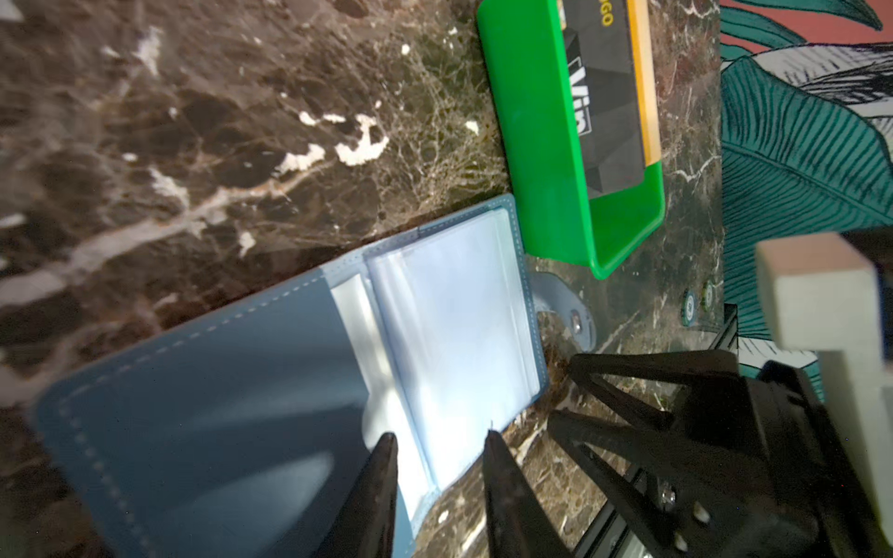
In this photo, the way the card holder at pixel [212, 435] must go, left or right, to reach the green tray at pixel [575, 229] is right.
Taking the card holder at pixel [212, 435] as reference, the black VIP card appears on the right side in the photo.
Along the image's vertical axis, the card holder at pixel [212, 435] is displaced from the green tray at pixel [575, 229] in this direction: down.
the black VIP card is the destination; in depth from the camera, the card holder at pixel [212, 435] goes farther
